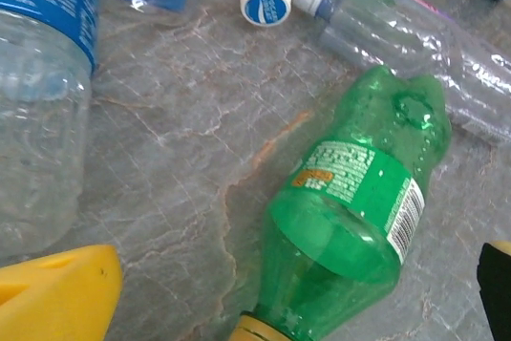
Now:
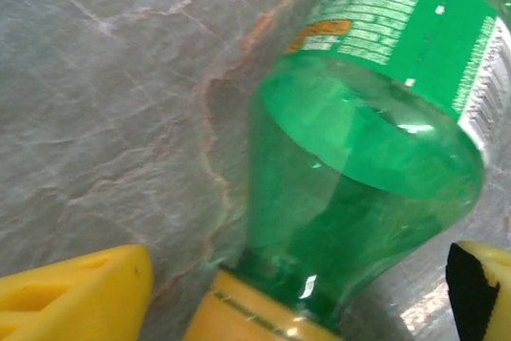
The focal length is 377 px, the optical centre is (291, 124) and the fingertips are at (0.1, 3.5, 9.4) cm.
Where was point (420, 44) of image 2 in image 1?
[369, 192]
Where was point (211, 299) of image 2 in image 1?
[241, 331]
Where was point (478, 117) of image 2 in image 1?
[397, 235]
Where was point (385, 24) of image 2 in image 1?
[351, 178]
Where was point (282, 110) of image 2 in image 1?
[285, 221]
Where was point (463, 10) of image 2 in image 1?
[393, 174]
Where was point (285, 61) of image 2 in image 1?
[292, 190]
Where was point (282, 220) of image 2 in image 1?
[278, 288]
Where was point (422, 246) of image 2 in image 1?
[364, 317]
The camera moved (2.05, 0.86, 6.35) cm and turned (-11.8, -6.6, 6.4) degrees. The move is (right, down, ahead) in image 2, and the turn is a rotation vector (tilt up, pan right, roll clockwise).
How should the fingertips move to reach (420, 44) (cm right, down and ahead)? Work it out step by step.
Match in image 1: (369, 192)
Lens distortion: small
With the camera's turn undone = (369, 192) rotated by (11.8, 6.6, -6.4) degrees = (417, 103)
Parallax in y = 103 - 44 = 59 px
Pixels from centre = 103 - 124 = -21 px
Depth = (focal length * move down - pixels from centre * move ahead) / parallax = (377 * 0.86 - (-21) * 6.35) / 59 = (324.22 - (-133.35)) / 59 = 457.57 / 59 = 7.8 cm
Right of the camera = (x - centre x) * depth / focal length = (420 - 291) * 7.8 / 377 = 2.7 cm
Down from the camera = (y - centre y) * depth / focal length = (44 - 124) * 7.8 / 377 = -1.7 cm
Offset = (right, down, depth) - fingertips = (2.7, -1.7, 7.8) - (0.1, 3.5, 9.4) = (2.6, -5.2, -1.6) cm
Between the fingers? no
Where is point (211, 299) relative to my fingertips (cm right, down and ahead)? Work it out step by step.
Match in image 1: (241, 331)
Lens distortion: small
With the camera's turn undone = (241, 331) rotated by (11.8, 6.6, -6.4) degrees = (304, 240)
Parallax in x = 304 - 211 = 93 px
Pixels from centre = 304 - 291 = 13 px
Depth = (focal length * move right - pixels from centre * move ahead) / parallax = (377 * 2.05 - 13 * 6.35) / 93 = (772.85 - 82.55) / 93 = 690.3 / 93 = 7.4 cm
Right of the camera = (x - centre x) * depth / focal length = (211 - 291) * 7.4 / 377 = -1.6 cm
Down from the camera = (y - centre y) * depth / focal length = (299 - 124) * 7.4 / 377 = 3.4 cm
Offset = (right, down, depth) - fingertips = (-1.6, 3.4, 7.4) - (0.1, 3.5, 9.4) = (-1.7, -0.1, -2.0) cm
Between the fingers? yes
